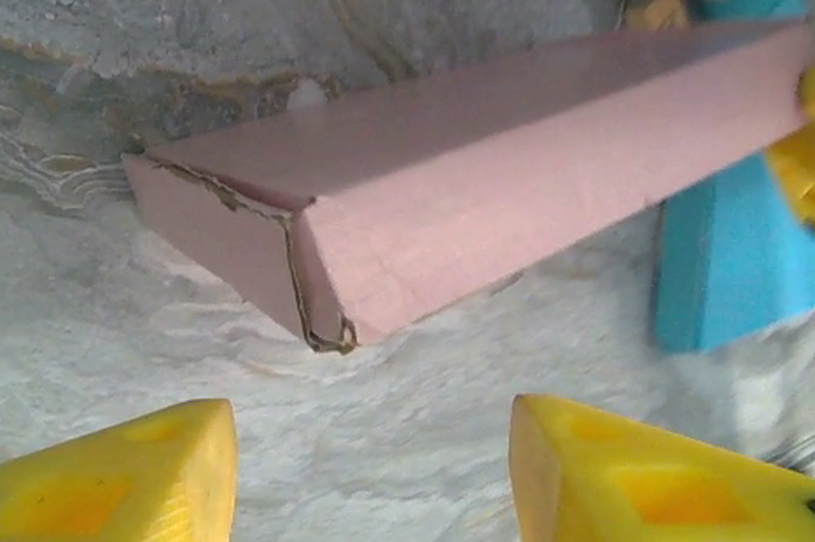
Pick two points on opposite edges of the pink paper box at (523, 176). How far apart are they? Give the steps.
Real size ≈ 18.8 cm
Edges: (199, 261), (796, 105)
Size in pixels = √((796 − 199)² + (261 − 105)²) = 617 px
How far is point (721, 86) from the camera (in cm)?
19.6
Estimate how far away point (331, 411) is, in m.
0.308
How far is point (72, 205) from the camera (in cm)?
23.7
